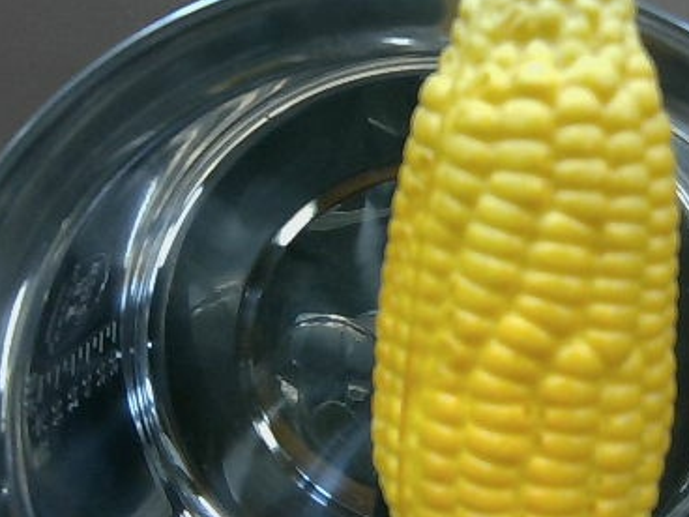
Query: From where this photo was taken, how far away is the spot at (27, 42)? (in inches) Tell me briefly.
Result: Looking through the camera, the spot at (27, 42) is about 12.9 in away.
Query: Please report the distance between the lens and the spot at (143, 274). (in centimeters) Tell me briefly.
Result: The estimated depth of the spot at (143, 274) from the camera is 27.8 cm.
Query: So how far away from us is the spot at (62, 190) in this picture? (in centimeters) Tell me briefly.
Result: The spot at (62, 190) appears at a camera distance of 20.2 cm.
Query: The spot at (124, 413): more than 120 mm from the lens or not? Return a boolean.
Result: true
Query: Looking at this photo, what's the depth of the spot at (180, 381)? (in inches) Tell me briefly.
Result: The camera is separated from the spot at (180, 381) by 11.7 in.
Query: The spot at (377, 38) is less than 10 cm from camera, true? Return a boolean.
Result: false
